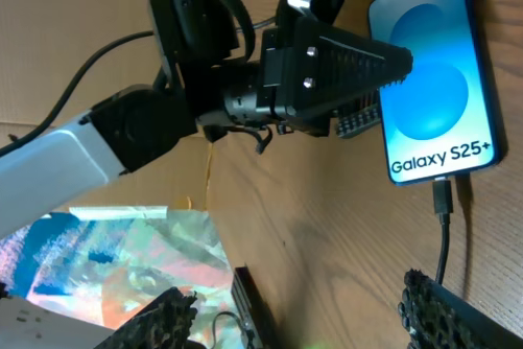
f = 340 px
The distance from the camera to the phone near [434, 94] comes out to 24 centimeters.
Relative to where the jaws point in the wrist view, the phone near [434, 94] is 3 centimeters up.
From the end effector fingertips to the charger connector near [443, 199] it is 18 centimeters.
The left/right gap between the gripper fingers and the phone near [434, 94] measures 11 centimeters to the right.
